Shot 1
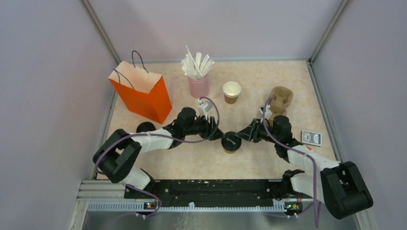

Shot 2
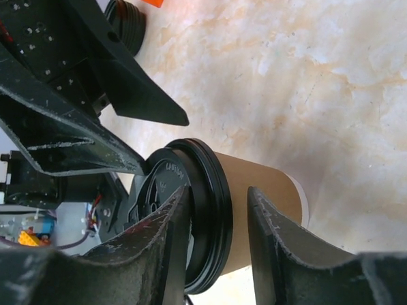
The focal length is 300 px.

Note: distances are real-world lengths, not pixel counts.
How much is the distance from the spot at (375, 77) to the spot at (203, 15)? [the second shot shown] roughly 233 millimetres
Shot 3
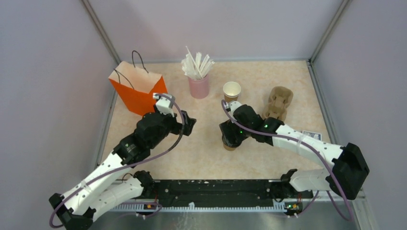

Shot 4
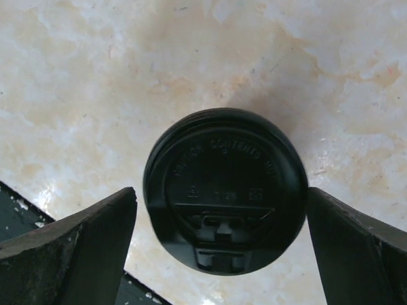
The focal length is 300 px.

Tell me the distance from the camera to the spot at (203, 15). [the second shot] roughly 348 millimetres
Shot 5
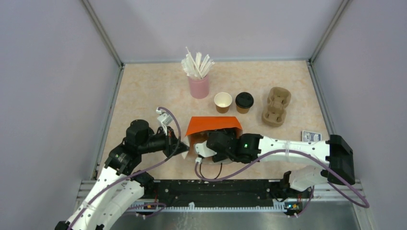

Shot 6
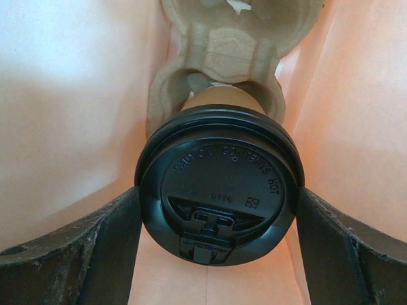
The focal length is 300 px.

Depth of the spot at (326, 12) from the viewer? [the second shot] roughly 210 millimetres
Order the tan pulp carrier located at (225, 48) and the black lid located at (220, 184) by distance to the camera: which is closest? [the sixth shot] the black lid
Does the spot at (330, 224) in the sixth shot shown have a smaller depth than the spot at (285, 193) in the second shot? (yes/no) yes
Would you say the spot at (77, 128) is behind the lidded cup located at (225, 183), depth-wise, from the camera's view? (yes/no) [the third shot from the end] yes
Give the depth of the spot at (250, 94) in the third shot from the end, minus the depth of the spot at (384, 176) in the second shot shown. 68 millimetres
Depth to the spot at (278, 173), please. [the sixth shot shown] roughly 127 millimetres
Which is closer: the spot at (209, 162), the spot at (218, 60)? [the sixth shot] the spot at (209, 162)
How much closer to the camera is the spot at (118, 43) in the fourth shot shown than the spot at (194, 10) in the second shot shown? 116 millimetres
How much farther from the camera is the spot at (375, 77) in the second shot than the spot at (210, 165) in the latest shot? 46 millimetres
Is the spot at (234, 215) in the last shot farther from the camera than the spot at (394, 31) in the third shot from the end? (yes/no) no
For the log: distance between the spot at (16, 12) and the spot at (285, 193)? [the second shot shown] roughly 202 millimetres
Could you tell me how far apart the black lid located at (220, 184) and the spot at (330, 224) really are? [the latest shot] roughly 52 millimetres
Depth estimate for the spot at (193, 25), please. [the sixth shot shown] roughly 197 millimetres
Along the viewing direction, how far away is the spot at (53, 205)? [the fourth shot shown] roughly 297 millimetres
